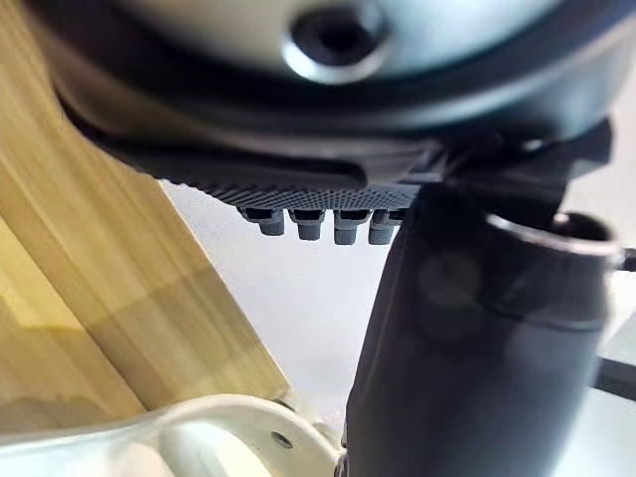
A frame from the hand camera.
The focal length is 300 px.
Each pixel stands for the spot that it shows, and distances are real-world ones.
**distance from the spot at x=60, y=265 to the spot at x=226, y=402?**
Around 95 mm, point to point.

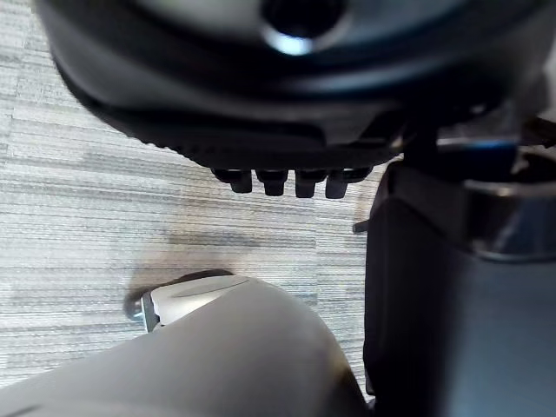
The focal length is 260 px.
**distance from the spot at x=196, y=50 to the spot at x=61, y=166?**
Around 516 mm, point to point.

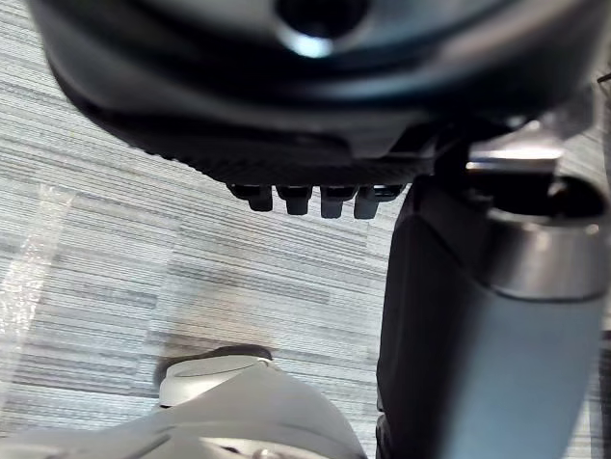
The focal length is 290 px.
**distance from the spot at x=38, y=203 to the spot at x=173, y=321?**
Around 287 mm, point to point.

